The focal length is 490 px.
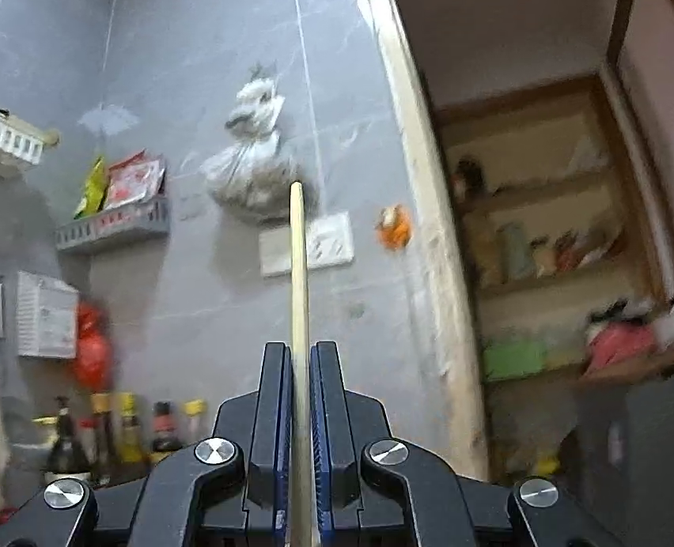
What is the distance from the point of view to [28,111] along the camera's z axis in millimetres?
891

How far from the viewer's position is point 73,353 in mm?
866

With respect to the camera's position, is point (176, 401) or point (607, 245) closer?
point (176, 401)

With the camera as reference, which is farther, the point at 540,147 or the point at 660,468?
the point at 540,147

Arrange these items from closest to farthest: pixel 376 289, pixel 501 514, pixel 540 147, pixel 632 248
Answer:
pixel 501 514 < pixel 376 289 < pixel 632 248 < pixel 540 147

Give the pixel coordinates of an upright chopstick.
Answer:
[296, 256]

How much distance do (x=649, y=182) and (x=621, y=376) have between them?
41.38 inches

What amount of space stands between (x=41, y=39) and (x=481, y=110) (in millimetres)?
1813

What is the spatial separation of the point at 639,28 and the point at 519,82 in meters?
0.71

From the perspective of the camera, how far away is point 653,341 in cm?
131.3

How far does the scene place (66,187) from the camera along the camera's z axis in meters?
1.00

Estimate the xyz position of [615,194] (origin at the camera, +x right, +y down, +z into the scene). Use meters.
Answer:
(1.249, -0.322, 1.891)

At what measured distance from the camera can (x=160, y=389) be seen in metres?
0.93

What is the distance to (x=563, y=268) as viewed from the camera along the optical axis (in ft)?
6.29

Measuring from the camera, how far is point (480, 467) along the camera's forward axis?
74.3 centimetres

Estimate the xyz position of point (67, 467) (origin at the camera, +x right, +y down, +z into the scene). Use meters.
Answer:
(-0.467, 0.359, 0.722)

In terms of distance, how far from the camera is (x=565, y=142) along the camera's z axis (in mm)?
2017

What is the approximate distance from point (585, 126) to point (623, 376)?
54.66 inches
